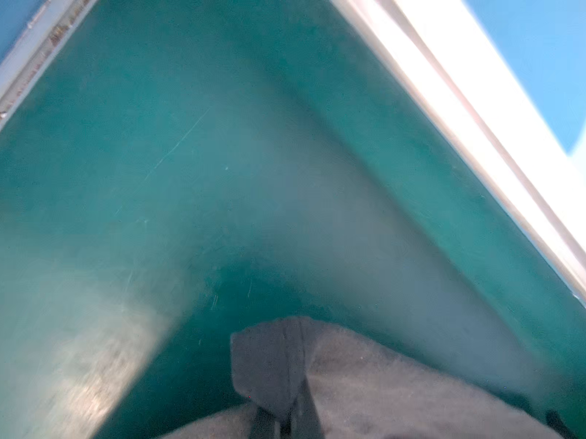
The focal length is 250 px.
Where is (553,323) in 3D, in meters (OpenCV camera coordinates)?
(0.337, 0.127, 0.330)

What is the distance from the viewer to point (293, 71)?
0.675 ft

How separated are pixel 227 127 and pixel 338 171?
0.329 ft

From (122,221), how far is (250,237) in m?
0.094

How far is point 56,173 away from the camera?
160 mm

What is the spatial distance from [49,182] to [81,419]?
164 millimetres

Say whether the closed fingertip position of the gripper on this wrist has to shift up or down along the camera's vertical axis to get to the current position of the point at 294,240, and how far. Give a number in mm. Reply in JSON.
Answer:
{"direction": "up", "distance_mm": 36}

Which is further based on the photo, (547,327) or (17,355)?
(547,327)

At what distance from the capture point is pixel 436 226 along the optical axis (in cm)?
26.1

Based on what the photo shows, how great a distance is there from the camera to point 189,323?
191 mm

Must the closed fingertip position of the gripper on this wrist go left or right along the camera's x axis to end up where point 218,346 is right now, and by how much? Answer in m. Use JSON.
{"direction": "left", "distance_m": 0.058}

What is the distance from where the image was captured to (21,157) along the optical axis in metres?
0.154

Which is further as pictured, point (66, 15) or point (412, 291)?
point (412, 291)

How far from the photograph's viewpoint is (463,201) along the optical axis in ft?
0.882

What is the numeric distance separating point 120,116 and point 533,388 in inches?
21.20

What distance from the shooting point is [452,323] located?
0.908 ft

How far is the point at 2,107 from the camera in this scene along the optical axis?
151 millimetres

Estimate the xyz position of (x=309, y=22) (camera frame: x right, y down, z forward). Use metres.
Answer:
(0.013, -0.150, 0.207)

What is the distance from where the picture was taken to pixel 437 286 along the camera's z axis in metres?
0.266

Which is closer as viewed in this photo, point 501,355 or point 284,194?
point 284,194

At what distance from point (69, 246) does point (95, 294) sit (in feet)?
0.119

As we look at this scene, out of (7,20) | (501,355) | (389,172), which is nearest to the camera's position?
(7,20)

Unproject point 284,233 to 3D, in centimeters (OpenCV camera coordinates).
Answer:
(-0.8, 1.2, 21.1)

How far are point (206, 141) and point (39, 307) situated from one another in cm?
16.0

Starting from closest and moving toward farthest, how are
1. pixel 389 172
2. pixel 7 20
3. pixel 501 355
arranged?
pixel 7 20, pixel 389 172, pixel 501 355

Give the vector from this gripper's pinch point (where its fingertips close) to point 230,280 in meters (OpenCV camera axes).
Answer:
(-0.047, -0.007, 0.108)

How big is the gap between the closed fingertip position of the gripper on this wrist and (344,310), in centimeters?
15.4
